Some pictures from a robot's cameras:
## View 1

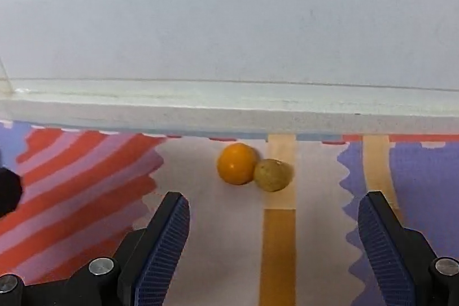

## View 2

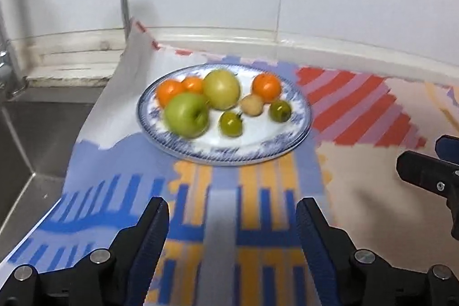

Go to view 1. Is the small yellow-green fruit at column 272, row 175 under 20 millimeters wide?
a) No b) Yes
a
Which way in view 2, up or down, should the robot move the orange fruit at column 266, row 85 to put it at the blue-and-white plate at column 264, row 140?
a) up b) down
b
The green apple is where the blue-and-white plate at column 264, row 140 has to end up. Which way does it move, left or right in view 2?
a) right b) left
b
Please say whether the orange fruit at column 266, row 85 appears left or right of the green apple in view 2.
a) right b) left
a
